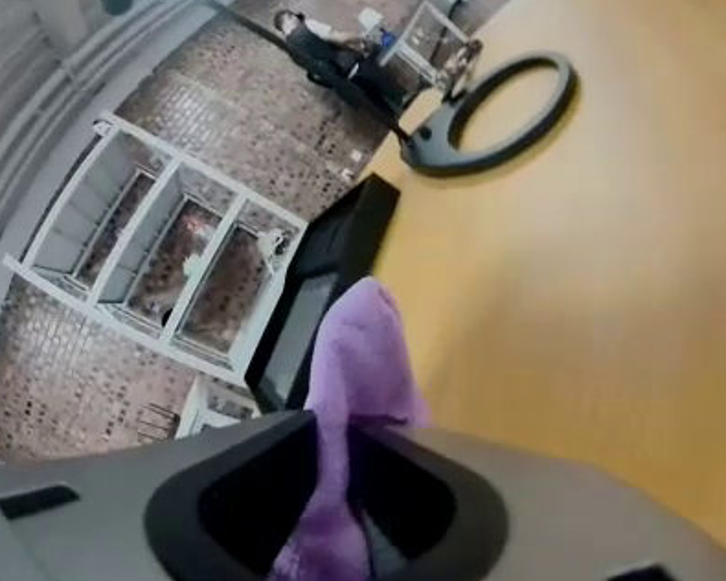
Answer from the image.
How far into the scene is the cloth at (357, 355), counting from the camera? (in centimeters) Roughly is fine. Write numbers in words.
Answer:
eleven centimetres
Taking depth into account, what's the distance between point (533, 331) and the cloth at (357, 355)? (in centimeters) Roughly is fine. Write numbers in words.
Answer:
nine centimetres
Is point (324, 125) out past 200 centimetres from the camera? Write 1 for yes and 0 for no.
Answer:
1
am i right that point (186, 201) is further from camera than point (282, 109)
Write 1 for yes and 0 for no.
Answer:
0
